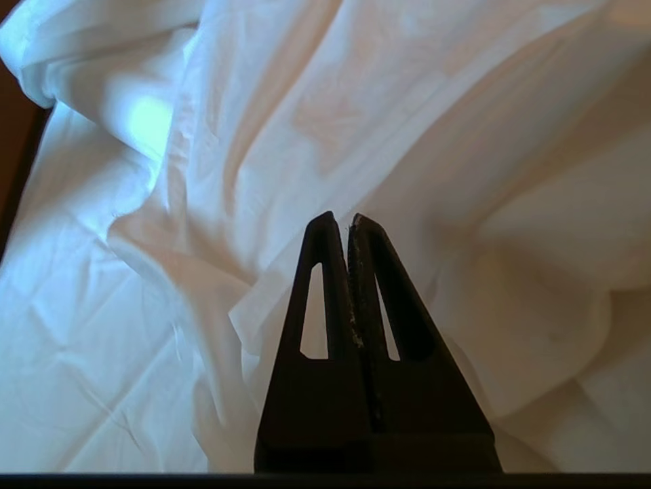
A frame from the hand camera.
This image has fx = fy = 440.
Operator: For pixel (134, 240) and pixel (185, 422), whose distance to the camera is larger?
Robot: pixel (185, 422)
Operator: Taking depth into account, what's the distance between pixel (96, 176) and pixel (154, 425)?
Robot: about 0.372 m
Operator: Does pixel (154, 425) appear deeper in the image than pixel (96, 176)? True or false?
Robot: false
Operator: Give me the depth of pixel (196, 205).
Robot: about 0.333 m
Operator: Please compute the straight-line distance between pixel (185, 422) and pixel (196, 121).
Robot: about 0.252 m
